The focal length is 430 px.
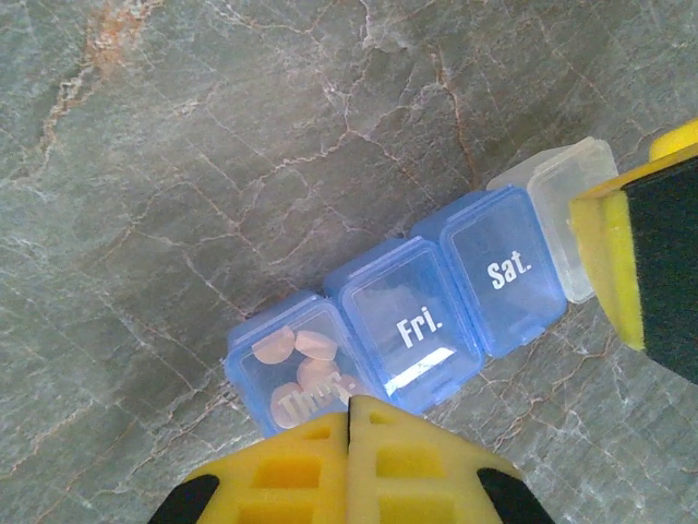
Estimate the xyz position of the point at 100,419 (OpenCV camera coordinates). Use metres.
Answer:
(-0.061, 0.039, 0.106)

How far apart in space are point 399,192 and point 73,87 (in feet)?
0.276

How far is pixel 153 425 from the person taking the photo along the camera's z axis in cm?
11.0

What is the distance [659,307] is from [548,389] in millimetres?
79

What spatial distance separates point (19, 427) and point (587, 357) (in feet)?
0.564

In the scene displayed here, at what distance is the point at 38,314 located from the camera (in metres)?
0.099

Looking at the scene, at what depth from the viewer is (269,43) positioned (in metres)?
0.108

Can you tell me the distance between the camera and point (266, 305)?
11.5cm

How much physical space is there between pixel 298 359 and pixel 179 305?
34 millimetres

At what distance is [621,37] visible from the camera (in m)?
0.140

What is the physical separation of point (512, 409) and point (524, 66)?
11.1cm

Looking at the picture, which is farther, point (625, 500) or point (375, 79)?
point (625, 500)

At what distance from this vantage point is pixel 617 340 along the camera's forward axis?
15.5cm

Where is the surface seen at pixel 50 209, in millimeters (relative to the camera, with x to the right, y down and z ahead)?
(-67, -12, 98)

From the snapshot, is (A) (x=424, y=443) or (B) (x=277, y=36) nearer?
(A) (x=424, y=443)

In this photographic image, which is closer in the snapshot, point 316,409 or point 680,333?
point 680,333

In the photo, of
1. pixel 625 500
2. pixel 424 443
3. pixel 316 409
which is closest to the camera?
pixel 424 443

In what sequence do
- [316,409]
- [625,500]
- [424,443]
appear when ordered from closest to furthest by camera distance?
[424,443] → [316,409] → [625,500]

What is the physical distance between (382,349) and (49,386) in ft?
0.263

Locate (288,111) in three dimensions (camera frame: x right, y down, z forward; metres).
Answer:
(-0.014, -0.039, 0.111)

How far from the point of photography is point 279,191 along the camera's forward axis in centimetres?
11.3

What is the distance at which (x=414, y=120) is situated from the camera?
12.2 centimetres

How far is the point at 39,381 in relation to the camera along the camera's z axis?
10.1 centimetres
